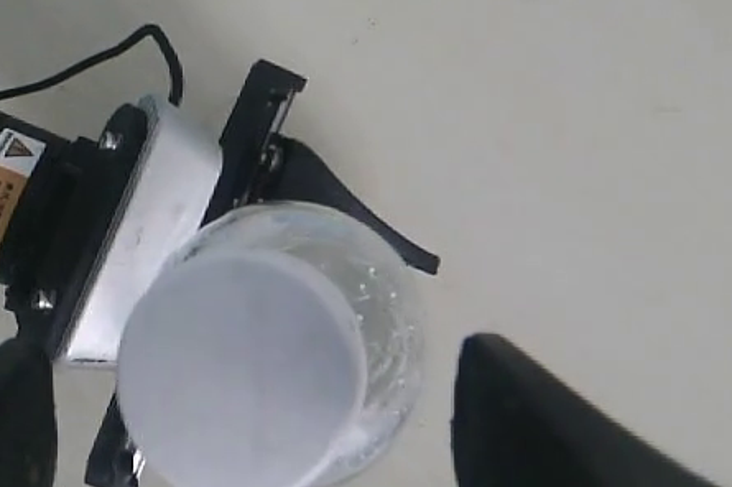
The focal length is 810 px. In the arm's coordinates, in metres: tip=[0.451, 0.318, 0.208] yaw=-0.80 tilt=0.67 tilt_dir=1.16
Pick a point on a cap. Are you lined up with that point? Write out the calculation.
Cap: pixel (242, 377)
Spot straight below the gripper: (259, 401)
Gap right in the image ≈ -0.001 m
Gap up in the image ≈ 0.004 m
Image right, in the arm's axes = (cos(yaw), sin(yaw)) = (cos(-0.80), sin(-0.80)) = (0.697, -0.717)
Image up, in the arm's axes = (-sin(yaw), cos(yaw)) = (0.717, 0.697)
Move = gap right * image right + gap up * image up = -0.001 * (0.697, -0.717) + 0.004 * (0.717, 0.697) = (0.002, 0.004) m
Goal = tip + move = (0.451, 0.318) + (0.002, 0.004) = (0.453, 0.322) m
Distance to move = sqrt(0.002^2 + 0.004^2) = 0.004 m
Lined up (within 0.02 m)? 0.004 < 0.02, so yes
